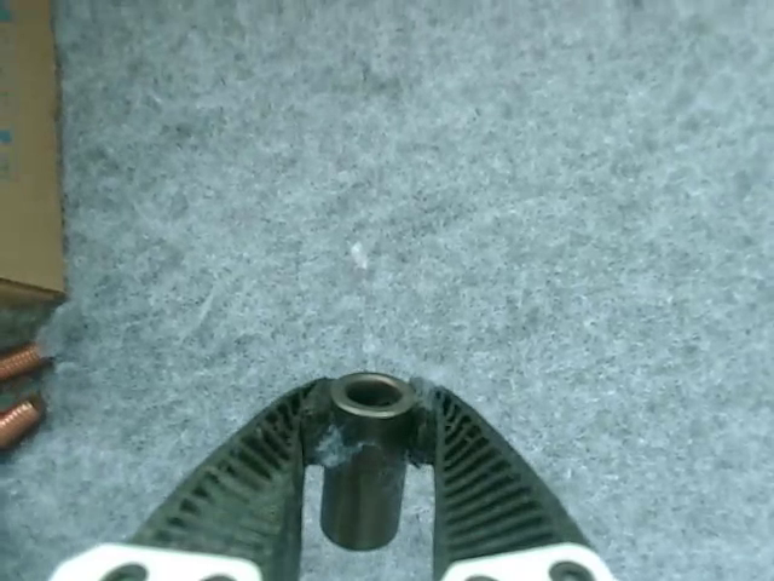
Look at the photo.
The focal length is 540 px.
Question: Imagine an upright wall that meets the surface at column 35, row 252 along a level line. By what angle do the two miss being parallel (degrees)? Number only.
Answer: 0

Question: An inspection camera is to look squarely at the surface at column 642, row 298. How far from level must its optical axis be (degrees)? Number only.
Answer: 90

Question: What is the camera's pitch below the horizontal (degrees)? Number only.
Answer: 79

